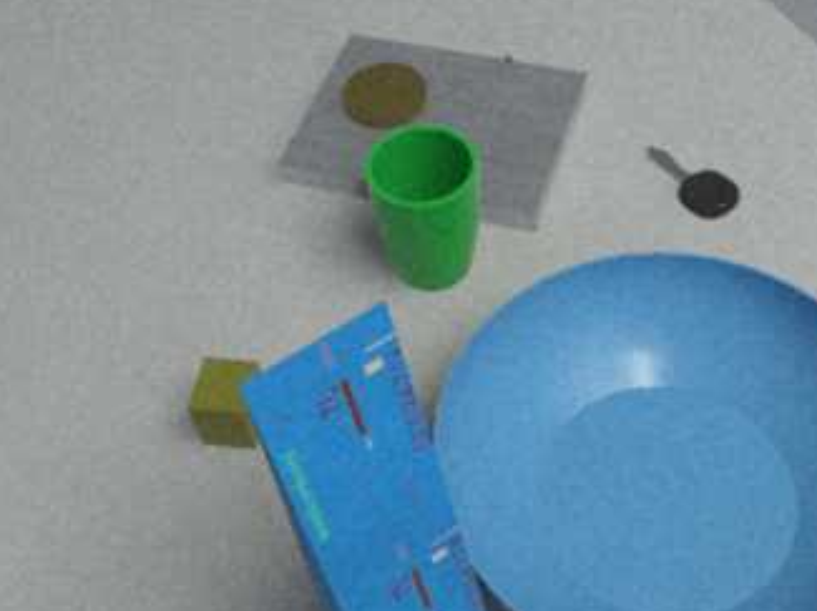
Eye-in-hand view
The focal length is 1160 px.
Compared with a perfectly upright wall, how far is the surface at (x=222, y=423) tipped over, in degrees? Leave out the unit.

1

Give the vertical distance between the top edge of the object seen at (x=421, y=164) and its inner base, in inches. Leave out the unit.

2.5

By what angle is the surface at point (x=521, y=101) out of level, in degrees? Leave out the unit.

0

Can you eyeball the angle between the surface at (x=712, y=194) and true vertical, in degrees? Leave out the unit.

89

